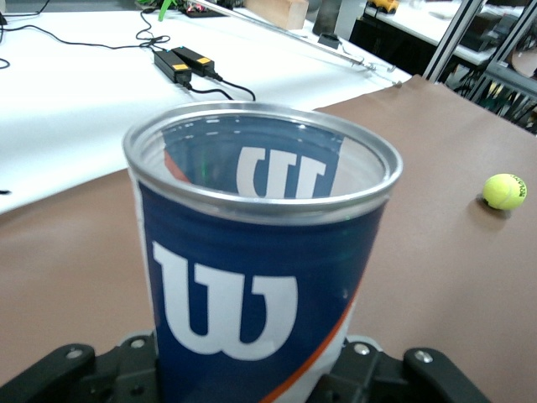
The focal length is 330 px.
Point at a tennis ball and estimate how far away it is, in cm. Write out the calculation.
Position in the image: (504, 189)
Edges: (504, 174), (504, 209)
Size in pixels = 209 - 174 = 35 px
Real size ≈ 6.3 cm
Depth = focal length · real size / size in pixels = 330 · 6.3 / 35 = 59.4 cm
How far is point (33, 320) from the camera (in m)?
0.32
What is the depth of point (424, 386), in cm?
9.4
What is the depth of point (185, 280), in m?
0.09
